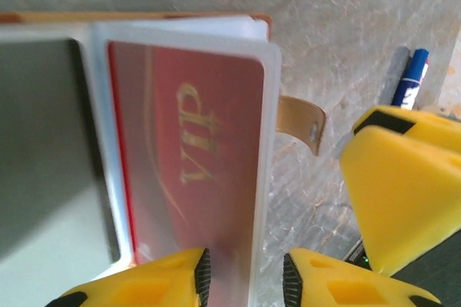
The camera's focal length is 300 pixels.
> I want to touch the blue pen at pixel (x=412, y=71). How should I move, in my own frame (cm)? Answer in JSON. Positive means right and up and forward.
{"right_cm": 17.3, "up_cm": 0.8, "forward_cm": 25.3}
> distance left right from fingers to the red card at pixel (x=193, y=187) (cm)? Answer in JSON. Positive means right.
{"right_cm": -1.6}
> What advance is still needed to bring the fingertips level with the red card at pixel (x=193, y=187) (cm)? Answer in JSON.
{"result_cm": 0.6}
